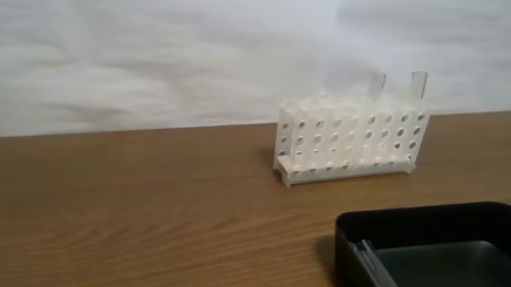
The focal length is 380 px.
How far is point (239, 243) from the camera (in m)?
0.386
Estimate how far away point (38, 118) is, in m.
0.597
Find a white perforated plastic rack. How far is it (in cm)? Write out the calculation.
Position in the image: (349, 136)
Edges: (277, 135), (427, 120)
Size in pixels = √((427 - 277)² + (135 - 120)²) = 151 px
Real size ≈ 18.6 cm
Depth = focal length × real size / size in pixels = 380 × 18.6 / 151 = 46.8 cm
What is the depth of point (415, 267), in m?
0.348
